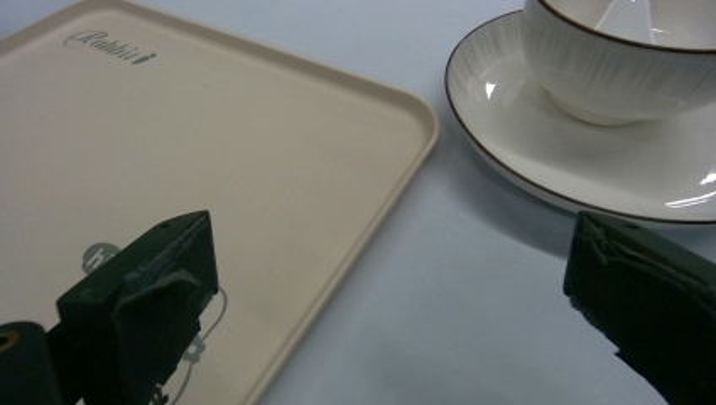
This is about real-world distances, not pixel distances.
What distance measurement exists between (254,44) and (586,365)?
29.4cm

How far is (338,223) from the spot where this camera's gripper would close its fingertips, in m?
0.08

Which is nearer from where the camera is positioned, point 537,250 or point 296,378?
point 296,378

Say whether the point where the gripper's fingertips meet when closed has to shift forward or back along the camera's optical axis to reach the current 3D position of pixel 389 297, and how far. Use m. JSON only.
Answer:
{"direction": "forward", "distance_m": 0.059}

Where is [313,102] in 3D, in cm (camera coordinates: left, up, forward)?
(3.0, 6.9, 25.4)

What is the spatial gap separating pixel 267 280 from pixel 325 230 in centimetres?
3.8

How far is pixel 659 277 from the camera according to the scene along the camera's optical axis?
0.07 metres

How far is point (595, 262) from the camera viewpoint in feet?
0.26

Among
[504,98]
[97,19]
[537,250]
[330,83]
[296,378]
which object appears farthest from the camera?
[97,19]

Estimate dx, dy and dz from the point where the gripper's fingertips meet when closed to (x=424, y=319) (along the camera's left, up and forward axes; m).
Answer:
(-0.021, -0.046, 0.052)

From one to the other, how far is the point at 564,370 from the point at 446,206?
91 mm

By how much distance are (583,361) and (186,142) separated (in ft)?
0.81

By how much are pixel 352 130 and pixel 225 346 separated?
0.468ft

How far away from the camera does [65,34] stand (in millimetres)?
338

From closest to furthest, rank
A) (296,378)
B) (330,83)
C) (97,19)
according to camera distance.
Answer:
(296,378), (330,83), (97,19)

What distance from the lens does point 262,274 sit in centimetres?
18.0

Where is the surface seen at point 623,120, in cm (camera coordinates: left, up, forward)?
(-15.1, 4.6, 20.6)

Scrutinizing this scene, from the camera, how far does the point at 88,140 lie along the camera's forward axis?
24.8cm

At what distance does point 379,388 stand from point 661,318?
11.0 centimetres

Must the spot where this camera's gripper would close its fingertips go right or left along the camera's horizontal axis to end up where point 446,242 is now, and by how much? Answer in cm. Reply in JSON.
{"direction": "right", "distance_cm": 3.6}

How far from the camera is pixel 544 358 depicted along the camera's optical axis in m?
0.15

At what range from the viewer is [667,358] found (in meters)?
0.07

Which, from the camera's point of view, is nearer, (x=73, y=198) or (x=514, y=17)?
(x=73, y=198)

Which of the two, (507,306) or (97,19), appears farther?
(97,19)

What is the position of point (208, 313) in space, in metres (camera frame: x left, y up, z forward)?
(0.069, -0.052, 0.170)

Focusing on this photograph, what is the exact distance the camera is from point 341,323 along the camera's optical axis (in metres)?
0.17

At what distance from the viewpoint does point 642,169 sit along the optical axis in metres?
0.20
